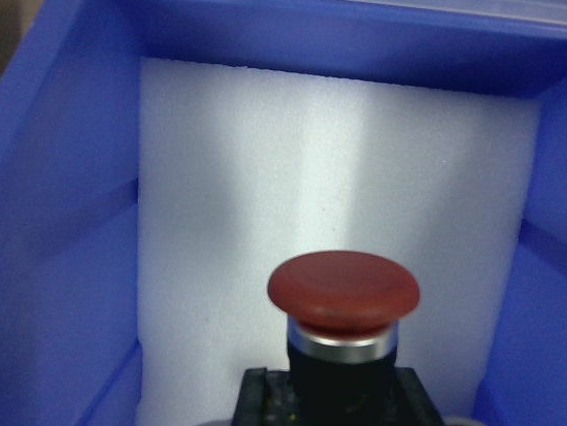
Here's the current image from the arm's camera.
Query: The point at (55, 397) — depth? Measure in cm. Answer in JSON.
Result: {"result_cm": 16.0}
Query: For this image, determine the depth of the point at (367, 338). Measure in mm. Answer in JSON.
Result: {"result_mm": 117}
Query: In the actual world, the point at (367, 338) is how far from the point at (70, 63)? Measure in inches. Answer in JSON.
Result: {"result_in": 4.7}
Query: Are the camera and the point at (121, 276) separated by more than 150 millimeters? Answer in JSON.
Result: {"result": true}
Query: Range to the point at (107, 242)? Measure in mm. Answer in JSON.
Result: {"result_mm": 191}
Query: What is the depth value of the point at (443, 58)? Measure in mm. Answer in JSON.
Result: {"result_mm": 181}
